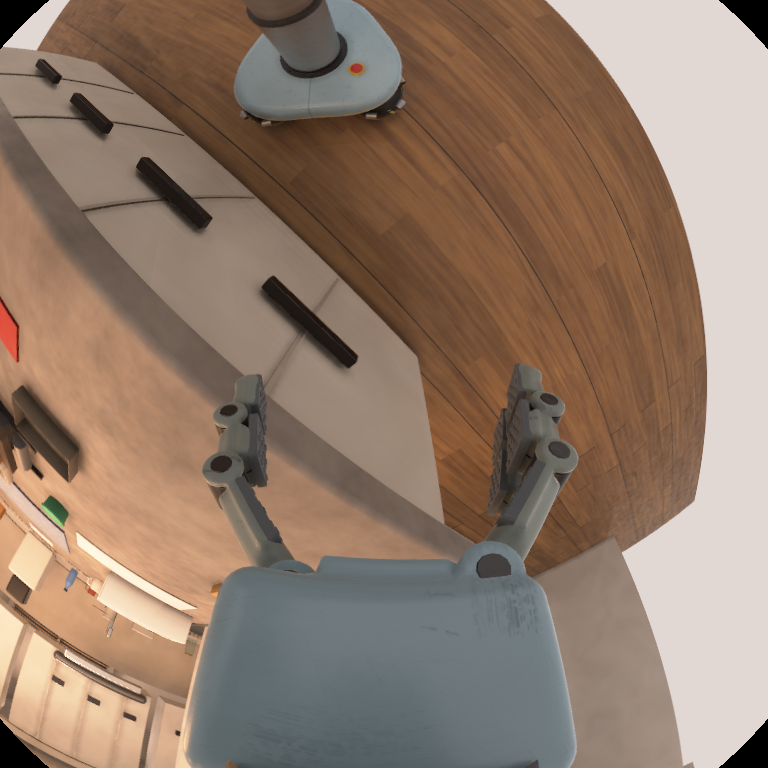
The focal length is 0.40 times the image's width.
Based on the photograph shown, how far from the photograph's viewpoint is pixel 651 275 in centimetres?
102.6

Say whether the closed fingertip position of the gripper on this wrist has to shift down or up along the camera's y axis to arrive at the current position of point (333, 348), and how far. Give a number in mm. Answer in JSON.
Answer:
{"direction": "up", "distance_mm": 81}

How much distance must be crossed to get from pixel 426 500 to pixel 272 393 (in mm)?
384

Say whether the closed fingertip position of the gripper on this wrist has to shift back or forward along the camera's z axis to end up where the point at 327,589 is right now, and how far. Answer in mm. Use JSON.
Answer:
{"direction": "back", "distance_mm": 100}

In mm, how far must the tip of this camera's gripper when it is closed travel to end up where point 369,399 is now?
544

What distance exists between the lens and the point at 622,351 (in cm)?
124.9

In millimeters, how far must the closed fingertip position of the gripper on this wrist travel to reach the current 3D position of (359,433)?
435

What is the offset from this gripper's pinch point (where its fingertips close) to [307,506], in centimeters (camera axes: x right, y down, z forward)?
(-10.0, 15.3, 22.2)

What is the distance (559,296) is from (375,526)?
1.203 meters

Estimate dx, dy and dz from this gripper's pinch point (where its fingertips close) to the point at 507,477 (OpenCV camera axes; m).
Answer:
(0.047, 0.030, -0.037)

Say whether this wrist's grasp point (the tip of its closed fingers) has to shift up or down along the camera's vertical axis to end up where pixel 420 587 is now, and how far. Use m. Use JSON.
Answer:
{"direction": "down", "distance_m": 0.032}

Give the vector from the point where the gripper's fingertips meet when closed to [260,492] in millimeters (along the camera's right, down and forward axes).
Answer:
(-159, 134, 211)

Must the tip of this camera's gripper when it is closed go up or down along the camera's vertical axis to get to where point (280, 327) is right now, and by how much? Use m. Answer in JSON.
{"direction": "up", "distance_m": 0.116}

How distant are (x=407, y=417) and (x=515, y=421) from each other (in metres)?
0.698

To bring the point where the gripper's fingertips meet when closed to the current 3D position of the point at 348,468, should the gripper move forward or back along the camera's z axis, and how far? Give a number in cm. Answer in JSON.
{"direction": "forward", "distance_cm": 25.1}

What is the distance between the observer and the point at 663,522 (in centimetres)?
237.5

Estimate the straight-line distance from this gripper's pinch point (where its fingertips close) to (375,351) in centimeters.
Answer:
77.1

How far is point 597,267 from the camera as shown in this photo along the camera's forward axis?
104.4 cm

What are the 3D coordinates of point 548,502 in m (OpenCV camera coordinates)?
(0.046, 0.033, 0.073)

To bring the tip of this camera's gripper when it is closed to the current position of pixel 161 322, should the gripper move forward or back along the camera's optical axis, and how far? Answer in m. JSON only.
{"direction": "forward", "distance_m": 0.126}
